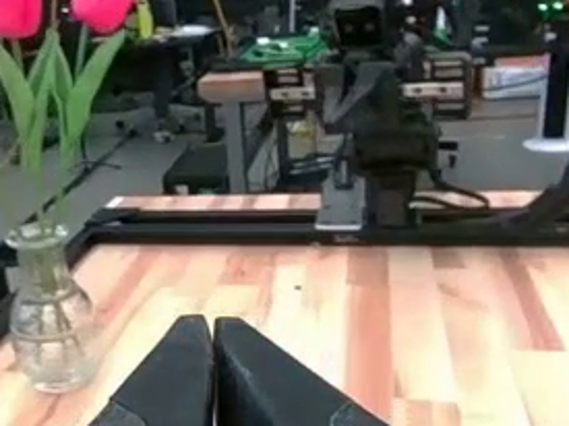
Less than 50 centimetres from the camera: is that where the table at (348,321) is? Return a boolean. Answer: False
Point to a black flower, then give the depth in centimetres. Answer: Can't see any black flower
Give the depth of the point at (489,164) relative to the camera. Measure in centimetres. Answer: 373.5
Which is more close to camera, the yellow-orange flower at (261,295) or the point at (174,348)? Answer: Yellow-orange flower not found
What's the camera depth reading for the point at (152,253) in centimetres? Answer: 79.8
